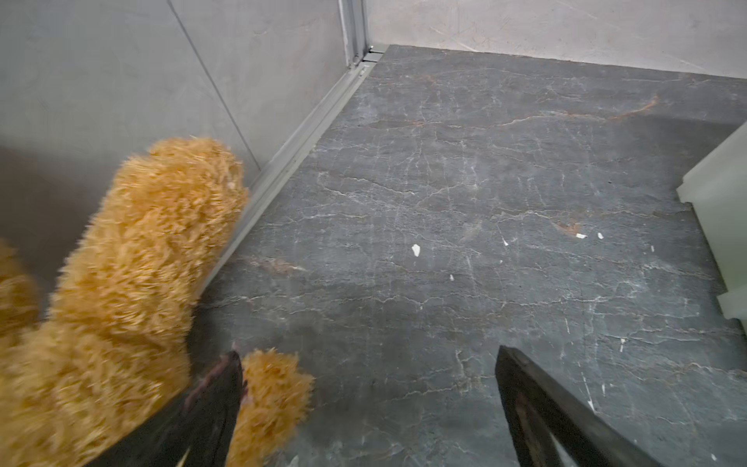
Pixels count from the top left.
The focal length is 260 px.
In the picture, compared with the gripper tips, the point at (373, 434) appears lower.
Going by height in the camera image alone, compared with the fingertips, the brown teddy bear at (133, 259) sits higher.
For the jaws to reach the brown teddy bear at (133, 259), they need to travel 5.0 inches to the left, 0.3 inches up and 2.3 inches forward.
